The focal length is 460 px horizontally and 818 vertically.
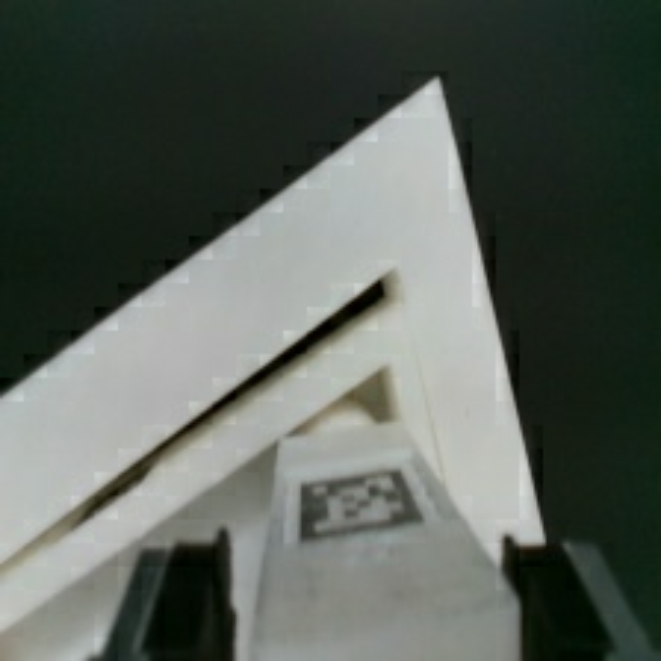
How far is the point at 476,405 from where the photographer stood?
113mm

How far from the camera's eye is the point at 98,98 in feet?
0.433

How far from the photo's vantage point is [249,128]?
0.135m

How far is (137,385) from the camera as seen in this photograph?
10.7 centimetres

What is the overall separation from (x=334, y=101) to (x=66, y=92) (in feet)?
0.248

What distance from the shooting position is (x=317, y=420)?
0.371 ft

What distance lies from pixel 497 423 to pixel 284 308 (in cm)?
5.4

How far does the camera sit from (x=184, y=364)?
0.352ft

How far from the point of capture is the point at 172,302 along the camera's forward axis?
107 mm

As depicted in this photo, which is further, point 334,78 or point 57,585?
point 334,78

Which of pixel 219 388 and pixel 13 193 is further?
pixel 13 193

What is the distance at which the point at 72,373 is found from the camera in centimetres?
10.6

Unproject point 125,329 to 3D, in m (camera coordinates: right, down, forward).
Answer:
(-0.048, 0.000, 0.106)

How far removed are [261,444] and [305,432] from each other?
1.1 centimetres

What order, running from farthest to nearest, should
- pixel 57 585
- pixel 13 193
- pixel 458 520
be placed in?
pixel 13 193, pixel 57 585, pixel 458 520

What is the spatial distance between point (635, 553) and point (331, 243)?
117 millimetres

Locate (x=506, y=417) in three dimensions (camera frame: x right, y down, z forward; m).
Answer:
(0.041, 0.013, 0.113)

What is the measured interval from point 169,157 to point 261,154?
1.02 inches

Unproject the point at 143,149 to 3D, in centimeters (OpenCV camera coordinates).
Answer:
(-5.5, -2.8, 13.3)

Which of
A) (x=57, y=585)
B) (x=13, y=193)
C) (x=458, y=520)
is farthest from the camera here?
(x=13, y=193)

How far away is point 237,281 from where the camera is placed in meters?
0.108
